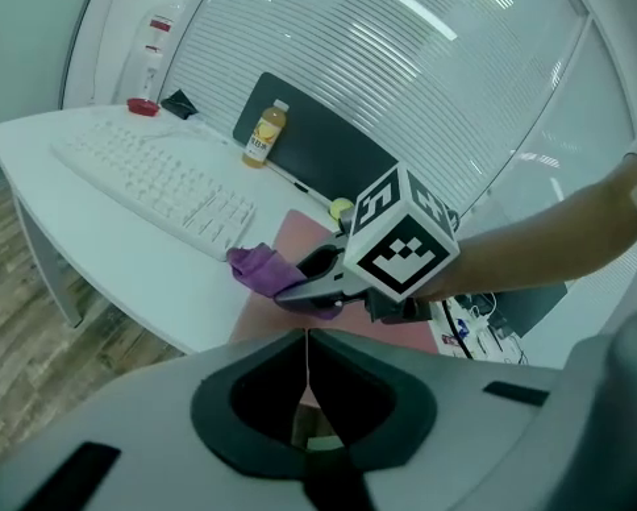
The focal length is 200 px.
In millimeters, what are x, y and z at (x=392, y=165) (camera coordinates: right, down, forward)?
(235, -276, 562)

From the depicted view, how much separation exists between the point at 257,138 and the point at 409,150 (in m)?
0.481

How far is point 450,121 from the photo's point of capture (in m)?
0.501

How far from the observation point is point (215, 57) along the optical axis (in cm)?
41.2

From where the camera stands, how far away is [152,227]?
0.680ft

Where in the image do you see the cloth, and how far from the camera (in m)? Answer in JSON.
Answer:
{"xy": [263, 269], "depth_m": 0.219}

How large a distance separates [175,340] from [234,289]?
93mm

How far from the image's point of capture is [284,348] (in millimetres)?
88

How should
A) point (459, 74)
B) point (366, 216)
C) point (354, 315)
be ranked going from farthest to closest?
1. point (459, 74)
2. point (354, 315)
3. point (366, 216)

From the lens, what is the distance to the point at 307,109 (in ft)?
1.609

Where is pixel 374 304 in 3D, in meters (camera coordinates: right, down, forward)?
(0.049, 0.043, 0.170)

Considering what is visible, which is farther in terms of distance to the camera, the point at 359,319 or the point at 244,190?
the point at 244,190

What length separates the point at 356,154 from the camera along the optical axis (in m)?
0.558

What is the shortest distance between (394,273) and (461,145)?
69.7cm

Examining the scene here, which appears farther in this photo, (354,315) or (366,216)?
(354,315)

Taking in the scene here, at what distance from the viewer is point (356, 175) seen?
0.598 m

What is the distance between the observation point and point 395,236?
12.8 cm

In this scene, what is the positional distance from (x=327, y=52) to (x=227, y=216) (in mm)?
587
